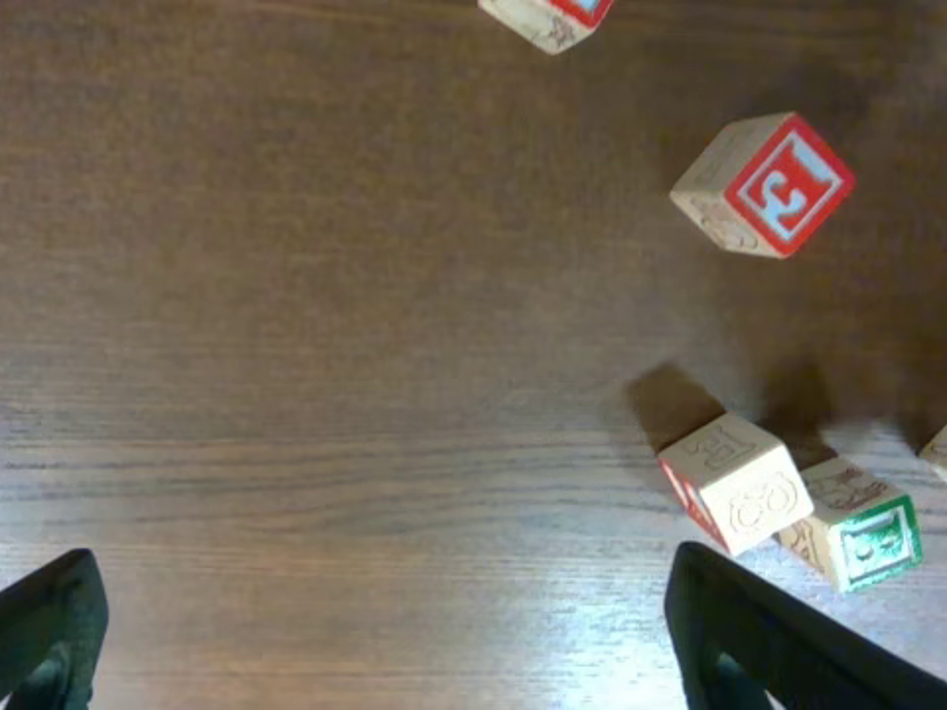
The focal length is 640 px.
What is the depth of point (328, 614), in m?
0.239
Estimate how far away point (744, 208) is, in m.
0.183
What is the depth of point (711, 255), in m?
0.217
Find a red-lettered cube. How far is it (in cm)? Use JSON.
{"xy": [764, 186], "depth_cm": 18.1}
